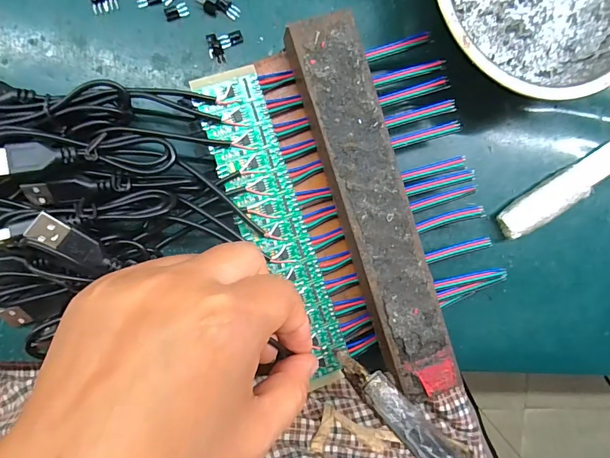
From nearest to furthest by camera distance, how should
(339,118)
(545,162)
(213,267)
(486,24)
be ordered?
1. (213,267)
2. (339,118)
3. (486,24)
4. (545,162)

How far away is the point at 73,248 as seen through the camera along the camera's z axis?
166mm

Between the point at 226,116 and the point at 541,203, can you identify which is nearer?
the point at 226,116

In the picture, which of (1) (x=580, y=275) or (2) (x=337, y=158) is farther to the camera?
(1) (x=580, y=275)

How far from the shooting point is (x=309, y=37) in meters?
0.181

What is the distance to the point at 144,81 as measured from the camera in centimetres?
20.4

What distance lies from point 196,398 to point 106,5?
194mm

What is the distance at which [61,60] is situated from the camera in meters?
0.197

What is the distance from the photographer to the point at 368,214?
188 mm

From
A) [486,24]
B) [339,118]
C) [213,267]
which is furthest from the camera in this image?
[486,24]

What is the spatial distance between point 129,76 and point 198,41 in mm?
40

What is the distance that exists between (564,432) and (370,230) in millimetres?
1198

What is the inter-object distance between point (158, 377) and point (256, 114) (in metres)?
0.131

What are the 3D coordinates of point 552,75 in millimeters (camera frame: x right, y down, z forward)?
(143, -88, 227)

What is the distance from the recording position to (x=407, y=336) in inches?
7.61

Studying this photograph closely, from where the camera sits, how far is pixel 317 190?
203mm

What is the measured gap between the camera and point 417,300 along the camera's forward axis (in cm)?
19.4

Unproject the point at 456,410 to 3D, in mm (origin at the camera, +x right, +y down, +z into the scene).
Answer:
(126, 150, 326)

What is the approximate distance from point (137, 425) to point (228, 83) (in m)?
0.151

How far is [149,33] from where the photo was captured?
0.203 metres

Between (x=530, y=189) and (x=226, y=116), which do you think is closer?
(x=226, y=116)

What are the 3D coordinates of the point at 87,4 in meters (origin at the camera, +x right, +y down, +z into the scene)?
(-0.109, -0.112, 0.198)

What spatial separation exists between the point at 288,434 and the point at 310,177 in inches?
7.89
